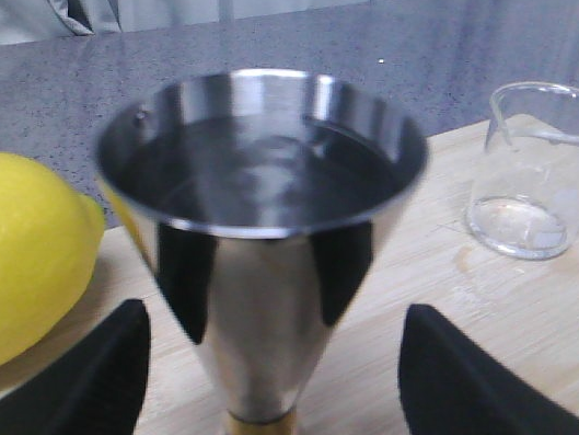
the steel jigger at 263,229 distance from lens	6.0 cm
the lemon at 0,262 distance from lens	15.1 cm
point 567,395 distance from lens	18.3 cm
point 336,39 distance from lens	51.3 cm
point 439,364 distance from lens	9.6 cm
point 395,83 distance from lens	43.1 cm
